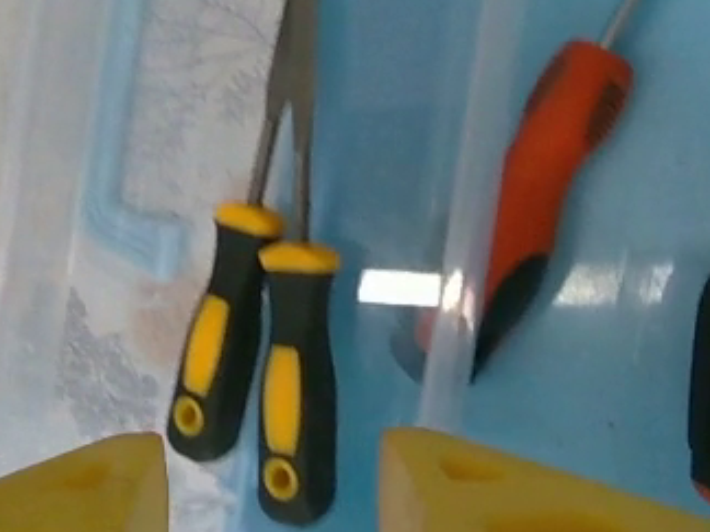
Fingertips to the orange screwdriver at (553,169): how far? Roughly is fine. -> around 6 in
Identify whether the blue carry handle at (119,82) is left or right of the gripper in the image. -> left
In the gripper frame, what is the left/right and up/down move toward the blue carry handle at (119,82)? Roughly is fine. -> 2 in left and 2 in down
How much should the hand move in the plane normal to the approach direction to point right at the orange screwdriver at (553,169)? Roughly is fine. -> 3 in right and 1 in down
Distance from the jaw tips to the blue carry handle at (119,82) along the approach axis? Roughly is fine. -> around 10 in
